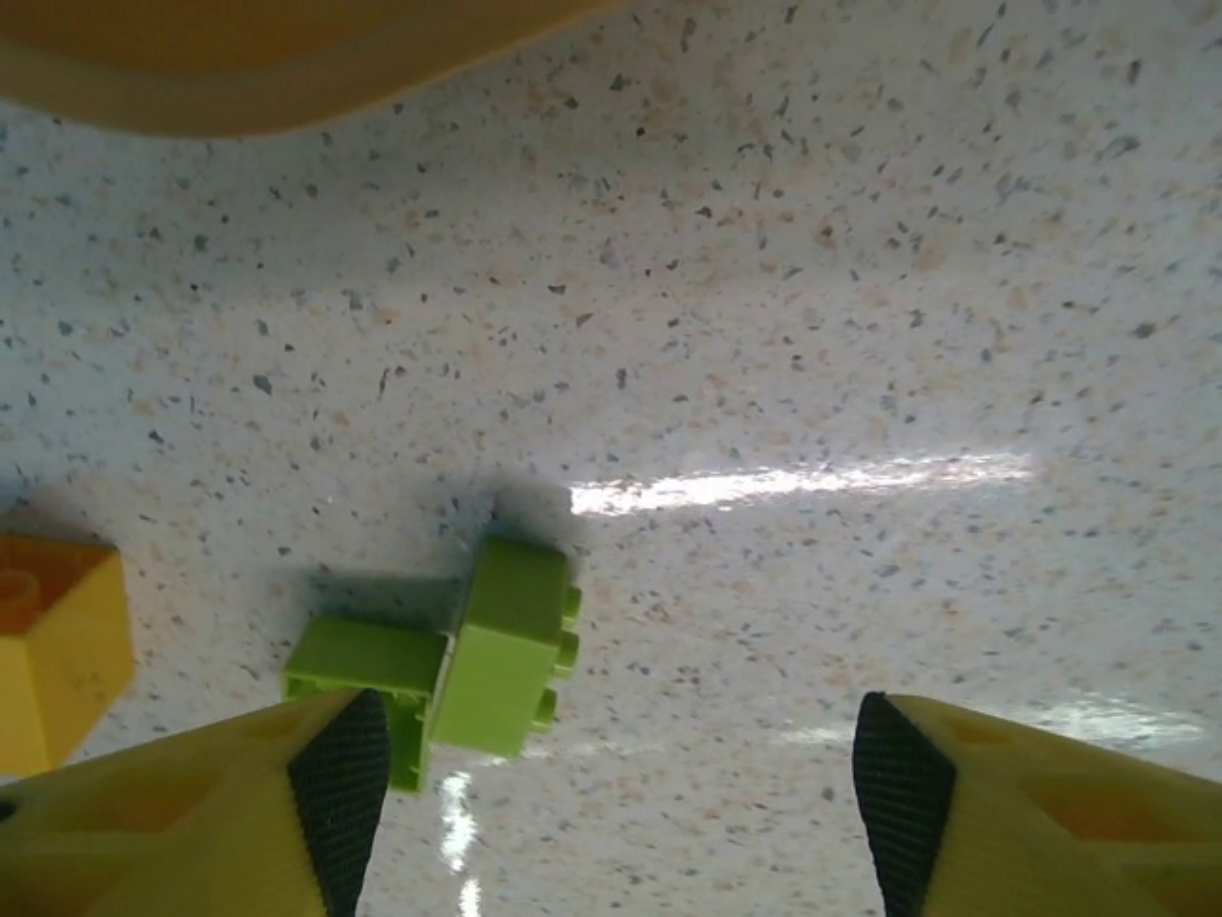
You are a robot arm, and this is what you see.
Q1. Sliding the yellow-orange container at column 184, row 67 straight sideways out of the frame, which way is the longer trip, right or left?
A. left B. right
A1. B. right

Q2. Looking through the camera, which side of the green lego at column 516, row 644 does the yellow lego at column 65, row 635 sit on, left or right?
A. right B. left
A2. B. left

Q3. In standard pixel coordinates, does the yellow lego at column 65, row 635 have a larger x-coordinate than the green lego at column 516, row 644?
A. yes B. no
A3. B. no

